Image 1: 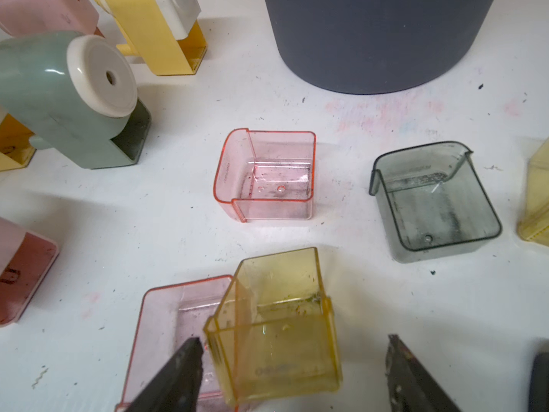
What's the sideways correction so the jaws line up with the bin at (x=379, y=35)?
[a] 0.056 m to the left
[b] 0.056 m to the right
b
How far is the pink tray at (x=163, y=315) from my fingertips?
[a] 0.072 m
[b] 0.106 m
b
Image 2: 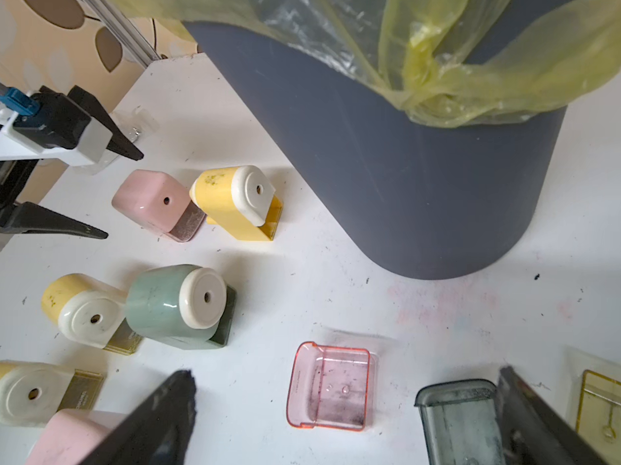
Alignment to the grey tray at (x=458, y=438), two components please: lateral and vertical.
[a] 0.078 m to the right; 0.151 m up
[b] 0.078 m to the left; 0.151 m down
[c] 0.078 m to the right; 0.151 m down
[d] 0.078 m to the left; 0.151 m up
c
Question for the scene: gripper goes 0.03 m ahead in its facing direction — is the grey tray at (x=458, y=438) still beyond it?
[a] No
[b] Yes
b
